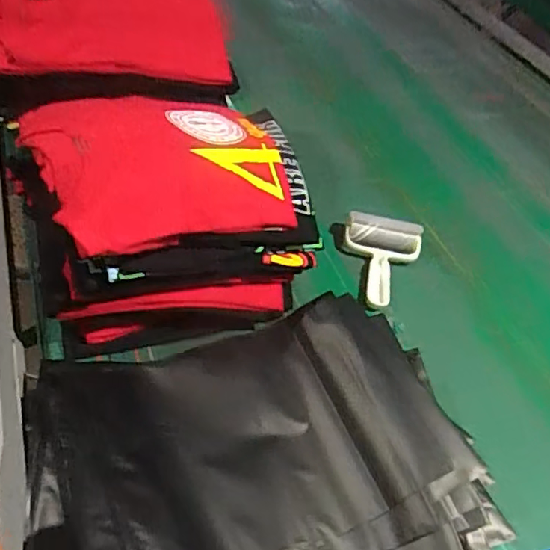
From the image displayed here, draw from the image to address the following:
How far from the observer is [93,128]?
1.945 ft

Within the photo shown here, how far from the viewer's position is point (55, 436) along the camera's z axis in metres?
0.560

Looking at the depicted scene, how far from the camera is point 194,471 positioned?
565mm

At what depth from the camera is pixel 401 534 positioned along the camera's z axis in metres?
0.537

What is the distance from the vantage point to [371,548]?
53.5 cm

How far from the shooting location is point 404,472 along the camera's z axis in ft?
1.858

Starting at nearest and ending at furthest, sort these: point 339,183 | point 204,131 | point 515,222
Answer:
point 204,131 < point 515,222 < point 339,183

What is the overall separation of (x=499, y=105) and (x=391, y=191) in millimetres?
306

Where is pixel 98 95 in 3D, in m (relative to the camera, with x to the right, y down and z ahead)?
(-0.206, -0.210, 0.644)

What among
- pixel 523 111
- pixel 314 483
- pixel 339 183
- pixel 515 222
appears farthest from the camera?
pixel 339 183

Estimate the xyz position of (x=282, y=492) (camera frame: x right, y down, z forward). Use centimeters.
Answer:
(0.7, 22.4, 56.7)

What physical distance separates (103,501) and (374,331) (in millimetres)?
361

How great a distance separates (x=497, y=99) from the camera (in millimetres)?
1267

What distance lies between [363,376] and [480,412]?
9.99 inches

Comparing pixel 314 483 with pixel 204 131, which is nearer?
pixel 314 483

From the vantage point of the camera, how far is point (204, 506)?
1.779ft

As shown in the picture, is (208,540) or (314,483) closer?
(208,540)

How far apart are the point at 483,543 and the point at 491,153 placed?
3.152 ft

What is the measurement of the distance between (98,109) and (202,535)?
1.529 ft

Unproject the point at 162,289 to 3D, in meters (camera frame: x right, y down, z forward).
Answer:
(-0.127, 0.016, 0.621)

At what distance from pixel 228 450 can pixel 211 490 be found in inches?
1.86

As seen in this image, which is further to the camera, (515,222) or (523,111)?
(523,111)

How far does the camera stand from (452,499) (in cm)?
54.3
